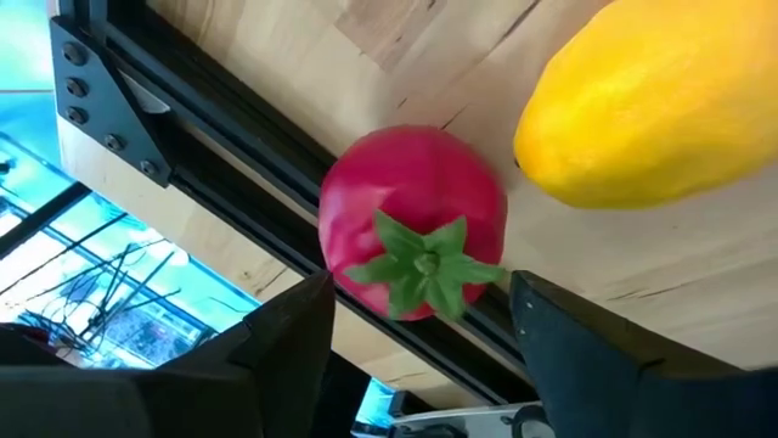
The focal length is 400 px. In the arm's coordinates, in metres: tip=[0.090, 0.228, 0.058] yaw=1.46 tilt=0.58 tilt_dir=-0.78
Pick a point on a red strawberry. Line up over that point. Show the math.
Red strawberry: at (413, 237)
Spot straight below the gripper: (436, 271)
Offset right in the picture ≈ -0.008 m
Offset up in the picture ≈ 0.009 m
Picture right, in the arm's axes = (cos(yaw), sin(yaw)) = (cos(1.46), sin(1.46)) = (0.111, 0.994)
Picture up, in the arm's axes = (-sin(yaw), cos(yaw)) = (-0.994, 0.111)
Move = offset right × picture right + offset up × picture up = -0.008 × (0.111, 0.994) + 0.009 × (-0.994, 0.111) = (-0.010, -0.007) m
New position = tip + move = (0.090, 0.228) + (-0.010, -0.007) = (0.080, 0.221) m
Length of the move = √((-0.010)² + (-0.007)²) = 0.012 m
Already lined up (within 0.02 m)? 0.012 < 0.02, so yes
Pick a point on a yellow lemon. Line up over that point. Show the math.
Yellow lemon: at (657, 111)
Spot straight below the gripper: (436, 271)
Offset right in the picture ≈ 0.038 m
Offset up in the picture ≈ 0.050 m
Picture right, in the arm's axes = (cos(yaw), sin(yaw)) = (cos(1.46), sin(1.46)) = (0.111, 0.994)
Picture up, in the arm's axes = (-sin(yaw), cos(yaw)) = (-0.994, 0.111)
Move = offset right × picture right + offset up × picture up = 0.038 × (0.111, 0.994) + 0.050 × (-0.994, 0.111) = (-0.045, 0.043) m
New position = tip + move = (0.090, 0.228) + (-0.045, 0.043) = (0.045, 0.271) m
Length of the move = √((-0.045)² + 0.043²) = 0.062 m
Already lined up (within 0.02 m)? 0.062 ≥ 0.02, so no
